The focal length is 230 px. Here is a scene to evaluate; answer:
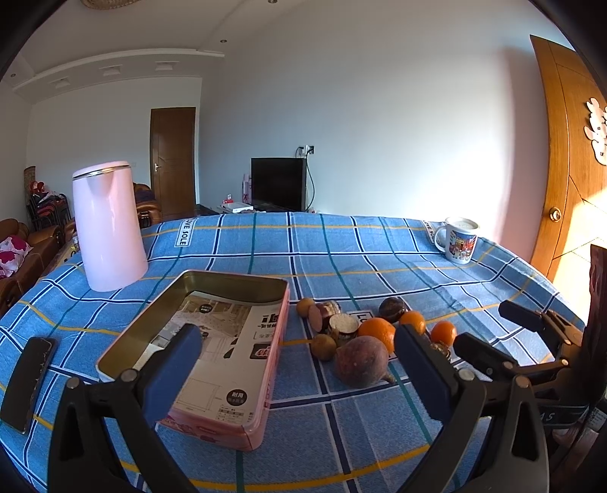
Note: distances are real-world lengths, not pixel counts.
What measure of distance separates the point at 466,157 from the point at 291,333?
1274 mm

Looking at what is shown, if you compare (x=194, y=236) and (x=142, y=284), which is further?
(x=194, y=236)

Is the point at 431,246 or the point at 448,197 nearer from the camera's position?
the point at 431,246

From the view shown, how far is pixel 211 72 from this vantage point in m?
2.807

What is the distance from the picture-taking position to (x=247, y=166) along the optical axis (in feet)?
8.293

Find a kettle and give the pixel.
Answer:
(108, 226)

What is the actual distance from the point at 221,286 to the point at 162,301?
0.086 metres

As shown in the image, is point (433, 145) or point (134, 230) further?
point (433, 145)

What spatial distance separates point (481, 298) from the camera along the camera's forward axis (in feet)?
1.058

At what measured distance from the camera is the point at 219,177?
3.228 meters

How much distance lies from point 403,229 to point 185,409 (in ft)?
1.890

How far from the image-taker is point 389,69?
1017 millimetres

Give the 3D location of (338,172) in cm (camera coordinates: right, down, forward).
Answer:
(30.5, -64.0, 160.3)

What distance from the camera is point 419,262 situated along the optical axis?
455 millimetres

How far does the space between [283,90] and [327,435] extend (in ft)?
7.804

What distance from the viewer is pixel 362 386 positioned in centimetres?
17.8

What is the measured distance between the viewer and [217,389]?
0.592 feet

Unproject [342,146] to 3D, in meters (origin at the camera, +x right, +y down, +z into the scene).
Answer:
(0.323, -0.813, 1.509)
